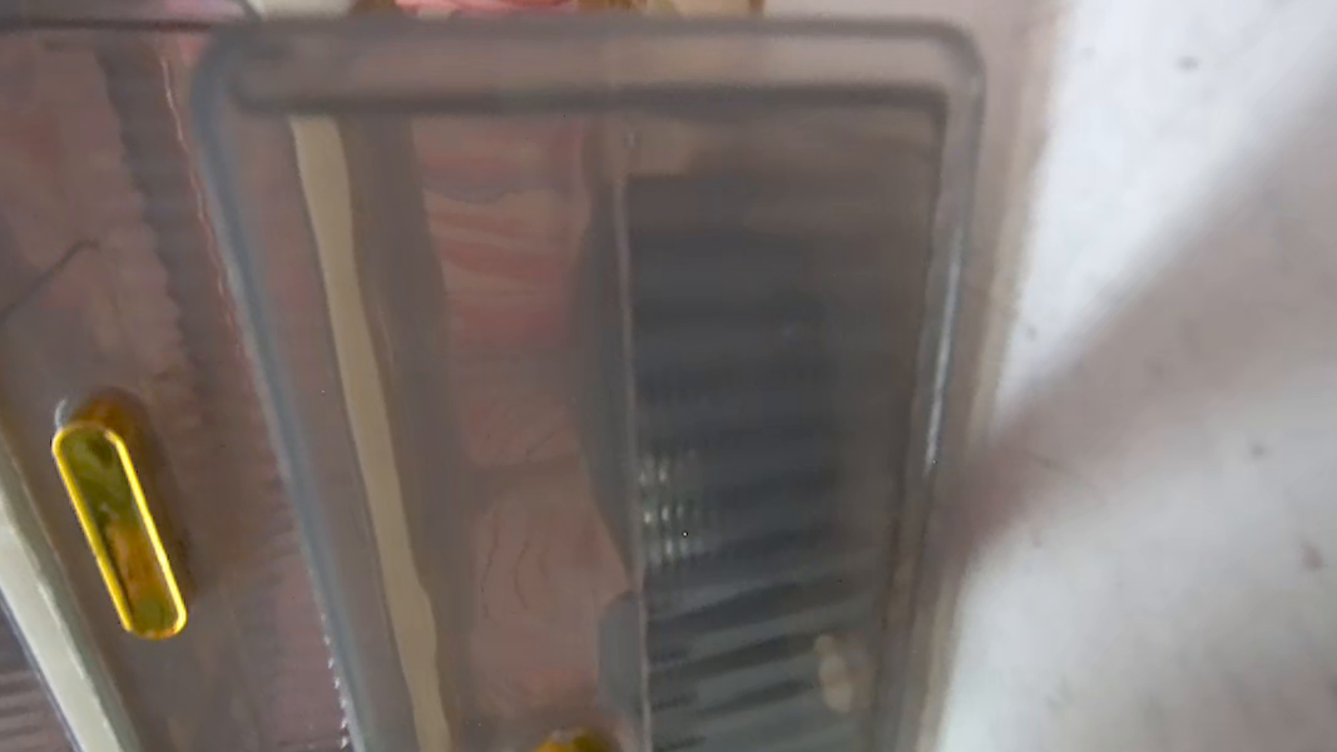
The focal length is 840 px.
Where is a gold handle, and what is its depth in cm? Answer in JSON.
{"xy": [95, 445], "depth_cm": 17.7}
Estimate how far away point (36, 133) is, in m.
0.153
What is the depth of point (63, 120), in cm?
15.3
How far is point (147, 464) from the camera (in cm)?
18.6
